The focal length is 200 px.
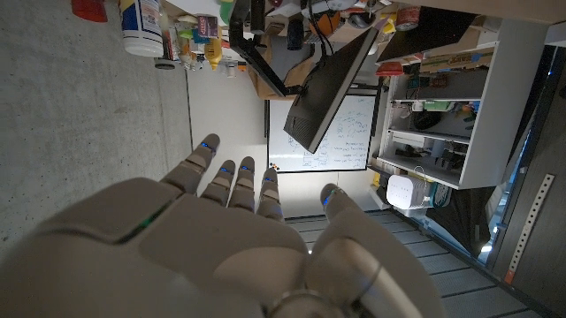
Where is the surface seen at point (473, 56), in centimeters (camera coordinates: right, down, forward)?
(139.8, -71.0, 141.1)

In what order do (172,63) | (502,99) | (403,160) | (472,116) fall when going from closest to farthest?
(172,63), (502,99), (472,116), (403,160)

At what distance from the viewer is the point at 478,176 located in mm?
1471

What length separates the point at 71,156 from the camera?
572 millimetres

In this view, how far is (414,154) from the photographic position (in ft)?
6.845

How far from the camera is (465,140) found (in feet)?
4.996

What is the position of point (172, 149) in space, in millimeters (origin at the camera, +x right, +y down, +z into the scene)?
(-799, -96, 1462)

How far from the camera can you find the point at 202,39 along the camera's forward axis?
942 millimetres

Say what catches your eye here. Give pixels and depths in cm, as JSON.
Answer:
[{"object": "monitor", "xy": [329, 88], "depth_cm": 63.8}]

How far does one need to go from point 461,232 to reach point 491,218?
0.266 metres

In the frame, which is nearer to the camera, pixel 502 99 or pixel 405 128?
pixel 502 99

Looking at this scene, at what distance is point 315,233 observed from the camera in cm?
222.2

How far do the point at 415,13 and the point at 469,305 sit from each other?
1.926m

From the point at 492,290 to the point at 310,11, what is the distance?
2.300 metres

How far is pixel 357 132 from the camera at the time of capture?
6.754 feet

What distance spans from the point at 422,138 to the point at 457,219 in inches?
30.36

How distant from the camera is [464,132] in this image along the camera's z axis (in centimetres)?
169.4

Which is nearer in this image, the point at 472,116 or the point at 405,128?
the point at 472,116
